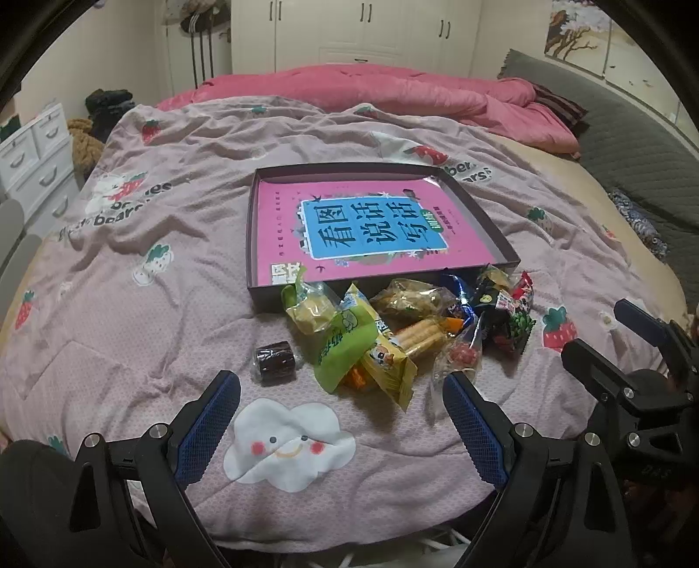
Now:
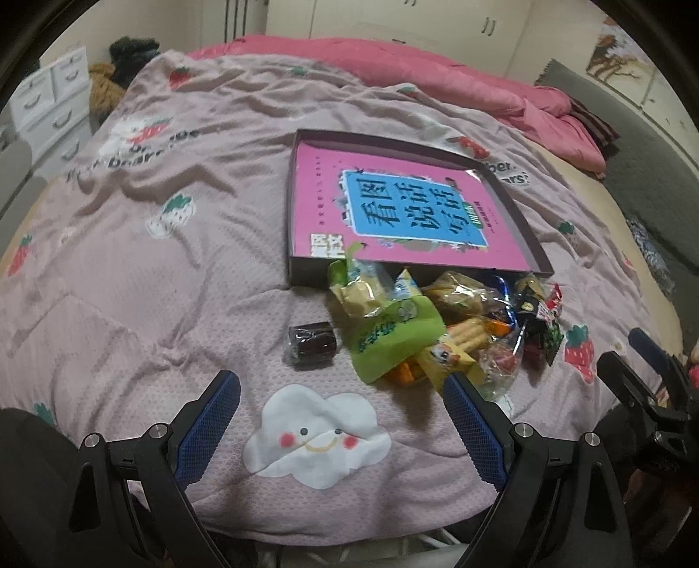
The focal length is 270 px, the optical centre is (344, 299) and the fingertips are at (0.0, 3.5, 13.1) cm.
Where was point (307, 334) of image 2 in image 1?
[266, 353]
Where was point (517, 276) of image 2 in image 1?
[478, 271]
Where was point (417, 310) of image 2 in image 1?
[356, 319]
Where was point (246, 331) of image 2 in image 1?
[218, 357]
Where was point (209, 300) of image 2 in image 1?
[187, 334]
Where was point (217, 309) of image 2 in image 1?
[194, 341]
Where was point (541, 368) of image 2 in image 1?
[516, 358]
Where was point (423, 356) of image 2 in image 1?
[366, 360]
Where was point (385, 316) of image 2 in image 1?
[335, 329]
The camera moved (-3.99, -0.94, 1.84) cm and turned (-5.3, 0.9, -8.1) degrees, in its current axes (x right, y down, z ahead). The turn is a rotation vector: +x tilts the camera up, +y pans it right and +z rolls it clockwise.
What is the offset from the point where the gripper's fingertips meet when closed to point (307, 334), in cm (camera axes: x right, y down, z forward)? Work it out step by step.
In image 1: (266, 353)
Lens distortion: small
With the camera's turn undone = (266, 353) rotated by (5.3, -0.9, 8.1) degrees = (257, 316)
Shift in x = 257 − 307 = -50 px
Pixels from centre = 257 − 344 = -87 px
Depth = (focal length × move right − pixels from centre × move ahead) / shift = (270 × (-3.99) − (-87) × 1.84) / (-50) = (-1077.3 − (-160.08)) / (-50) = -917.22 / (-50) = 18.3 cm
Right of the camera = (x − centre x) × depth / focal length = (307 − 344) × 18.3 / 270 = -2.5 cm
Down from the camera = (y − centre y) × depth / focal length = (334 − 299) × 18.3 / 270 = 2.4 cm
From the fingertips = (right, down, depth) − fingertips = (-2.5, 2.4, 18.3) − (0.0, 3.5, 13.1) = (-2.5, -1.1, 5.2) cm
Between the fingers? no
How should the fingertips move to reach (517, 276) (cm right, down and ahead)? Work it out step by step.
In image 1: (478, 271)
Lens distortion: too large to triangulate
Depth by eye ≈ 23.6 cm
Right of the camera ≈ 17.8 cm
Down from the camera ≈ -2.3 cm
From the fingertips = (right, down, depth) − fingertips = (17.8, -2.3, 23.6) − (0.0, 3.5, 13.1) = (17.8, -5.8, 10.5) cm
Between the fingers? no
